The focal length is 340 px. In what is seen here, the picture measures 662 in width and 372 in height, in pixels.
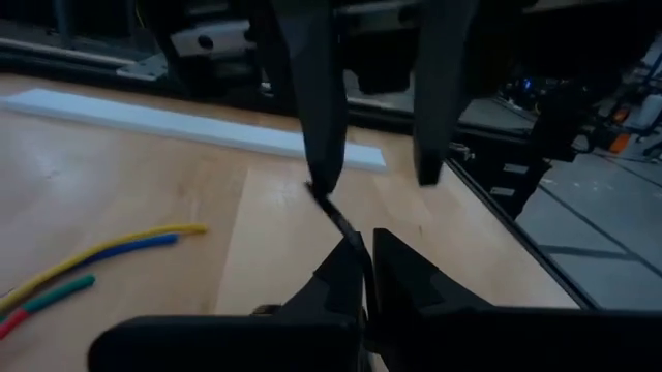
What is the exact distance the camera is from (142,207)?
23.8 centimetres

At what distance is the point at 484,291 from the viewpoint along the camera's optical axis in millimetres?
232

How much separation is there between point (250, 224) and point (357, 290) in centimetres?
19.2

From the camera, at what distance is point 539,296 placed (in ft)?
0.787

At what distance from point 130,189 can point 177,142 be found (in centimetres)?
10.0

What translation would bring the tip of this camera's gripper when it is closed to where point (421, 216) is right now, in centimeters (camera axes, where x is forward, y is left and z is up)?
(20.0, -7.1, -0.6)

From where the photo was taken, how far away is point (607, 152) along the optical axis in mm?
3648

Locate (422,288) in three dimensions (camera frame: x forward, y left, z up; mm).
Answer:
(66, -18, -20)

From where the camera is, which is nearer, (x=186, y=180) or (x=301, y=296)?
(x=301, y=296)

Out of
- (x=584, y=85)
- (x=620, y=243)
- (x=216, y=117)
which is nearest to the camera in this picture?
(x=216, y=117)

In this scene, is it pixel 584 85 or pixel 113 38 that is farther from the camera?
pixel 113 38

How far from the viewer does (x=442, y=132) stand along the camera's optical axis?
0.329ft

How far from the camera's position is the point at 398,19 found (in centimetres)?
13.6

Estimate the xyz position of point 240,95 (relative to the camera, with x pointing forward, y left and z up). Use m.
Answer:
(0.458, 0.127, 0.128)

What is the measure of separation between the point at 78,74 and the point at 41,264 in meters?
0.352

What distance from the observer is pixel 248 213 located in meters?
0.258

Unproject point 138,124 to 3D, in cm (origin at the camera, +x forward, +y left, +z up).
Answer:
(34.3, 20.1, 6.7)

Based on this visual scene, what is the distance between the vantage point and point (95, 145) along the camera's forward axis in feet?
0.991

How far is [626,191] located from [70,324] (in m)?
3.897

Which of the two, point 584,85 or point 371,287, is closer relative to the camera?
point 371,287

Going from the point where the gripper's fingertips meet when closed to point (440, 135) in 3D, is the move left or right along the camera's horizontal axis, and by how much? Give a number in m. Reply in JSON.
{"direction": "right", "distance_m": 0.022}

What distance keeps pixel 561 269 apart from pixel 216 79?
0.985 ft

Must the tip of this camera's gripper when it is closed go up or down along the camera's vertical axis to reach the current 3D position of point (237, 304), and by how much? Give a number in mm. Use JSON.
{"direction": "down", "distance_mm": 44}

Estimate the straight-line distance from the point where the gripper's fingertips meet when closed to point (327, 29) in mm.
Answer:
73

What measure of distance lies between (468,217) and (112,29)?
3.518 metres

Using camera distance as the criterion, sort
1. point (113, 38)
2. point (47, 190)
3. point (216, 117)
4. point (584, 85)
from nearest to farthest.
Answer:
point (47, 190) → point (216, 117) → point (584, 85) → point (113, 38)

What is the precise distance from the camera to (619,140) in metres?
3.559
